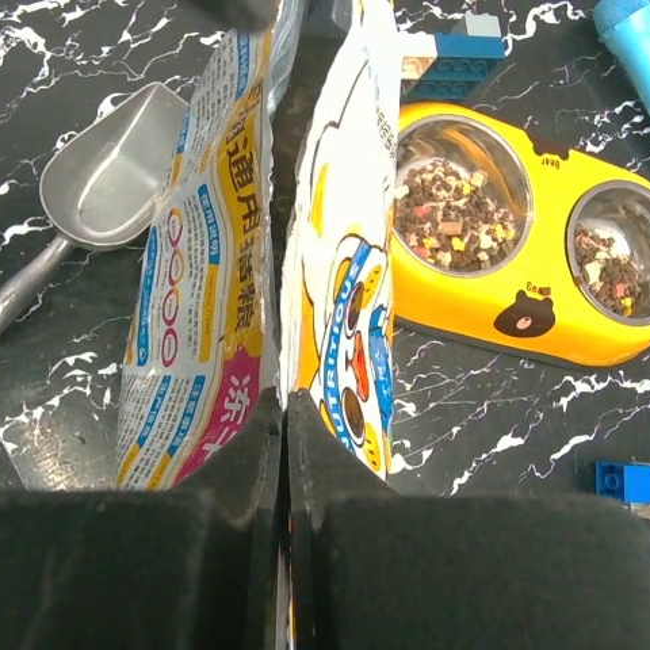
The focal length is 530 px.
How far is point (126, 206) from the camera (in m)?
0.407
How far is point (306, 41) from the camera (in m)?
0.144
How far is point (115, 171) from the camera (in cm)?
40.7
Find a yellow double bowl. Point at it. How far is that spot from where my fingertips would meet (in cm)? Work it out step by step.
Where the fingertips would meet: at (286, 401), depth: about 14.9 cm
Yellow double bowl: at (530, 305), depth: about 44.0 cm
Forward = object depth - fingertip depth = 44.0 - 14.9 = 29.1 cm
Right of the fingertips: about 20.0 cm
Down from the fingertips: about -4.1 cm
Straight-line distance = sqrt(forward^2 + right^2 + down^2) = sqrt(29.1^2 + 20.0^2 + (-4.1)^2) = 35.5 cm
